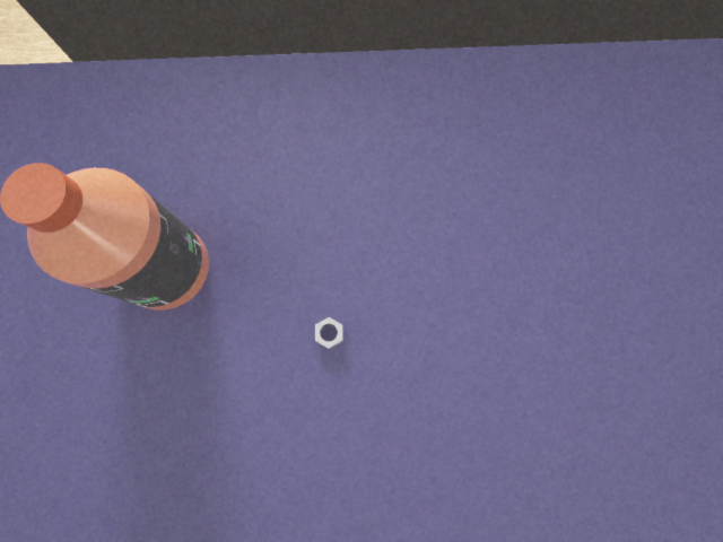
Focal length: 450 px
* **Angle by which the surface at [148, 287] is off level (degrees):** 90 degrees
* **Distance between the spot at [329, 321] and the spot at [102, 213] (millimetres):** 157 mm
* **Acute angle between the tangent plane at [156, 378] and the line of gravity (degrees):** 90 degrees
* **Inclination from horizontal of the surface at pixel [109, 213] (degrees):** 53 degrees
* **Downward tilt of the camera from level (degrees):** 77 degrees
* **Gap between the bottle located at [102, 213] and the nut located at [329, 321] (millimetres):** 92 mm
